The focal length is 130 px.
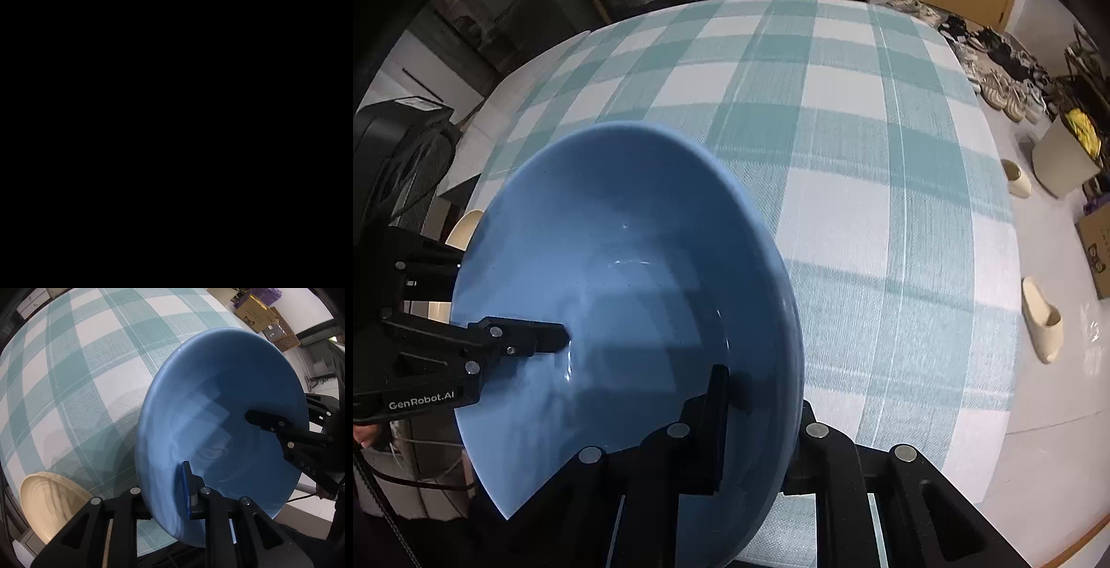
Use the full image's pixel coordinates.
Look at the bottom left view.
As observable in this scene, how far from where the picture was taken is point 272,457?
0.408 ft

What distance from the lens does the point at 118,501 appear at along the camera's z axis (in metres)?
0.06

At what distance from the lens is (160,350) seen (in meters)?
0.17

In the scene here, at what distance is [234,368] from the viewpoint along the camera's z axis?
0.10 metres

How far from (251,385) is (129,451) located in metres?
0.16

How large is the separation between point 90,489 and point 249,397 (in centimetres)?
23.3

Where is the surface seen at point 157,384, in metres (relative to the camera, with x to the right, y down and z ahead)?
(-0.007, -0.023, 0.062)

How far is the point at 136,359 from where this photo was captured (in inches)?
6.48

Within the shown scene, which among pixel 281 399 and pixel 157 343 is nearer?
pixel 281 399

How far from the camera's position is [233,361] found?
0.09m

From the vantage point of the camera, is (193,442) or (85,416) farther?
(85,416)

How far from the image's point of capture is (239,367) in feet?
0.31

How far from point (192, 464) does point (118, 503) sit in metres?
0.09

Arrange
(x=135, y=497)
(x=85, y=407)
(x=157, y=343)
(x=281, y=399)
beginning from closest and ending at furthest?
(x=135, y=497)
(x=281, y=399)
(x=85, y=407)
(x=157, y=343)

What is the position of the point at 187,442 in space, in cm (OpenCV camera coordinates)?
(1.5, 1.0, 12.2)

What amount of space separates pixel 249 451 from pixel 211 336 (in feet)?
0.44

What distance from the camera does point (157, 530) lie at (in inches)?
6.78
